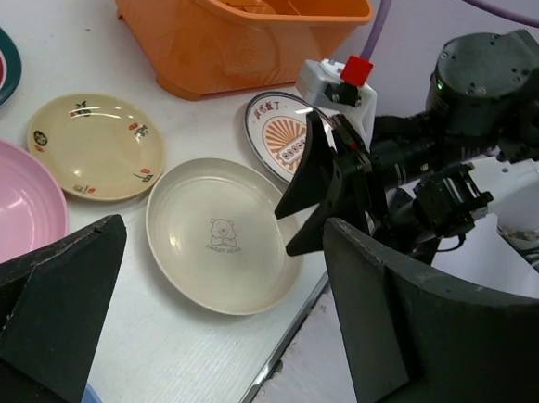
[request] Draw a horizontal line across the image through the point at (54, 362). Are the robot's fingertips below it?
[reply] Nope.
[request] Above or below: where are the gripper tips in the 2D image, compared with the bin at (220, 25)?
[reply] The gripper tips appear below the bin at (220, 25) in the 2D image.
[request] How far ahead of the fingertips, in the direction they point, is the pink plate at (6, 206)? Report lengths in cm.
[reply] 12.1 cm.
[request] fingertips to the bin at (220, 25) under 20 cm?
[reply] nope
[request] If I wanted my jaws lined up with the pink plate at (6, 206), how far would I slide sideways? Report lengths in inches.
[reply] Just about 8.5 in left.
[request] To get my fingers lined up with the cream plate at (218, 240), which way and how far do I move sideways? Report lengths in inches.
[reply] My estimate is 0.6 in left.
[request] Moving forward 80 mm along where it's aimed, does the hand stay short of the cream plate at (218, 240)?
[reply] yep
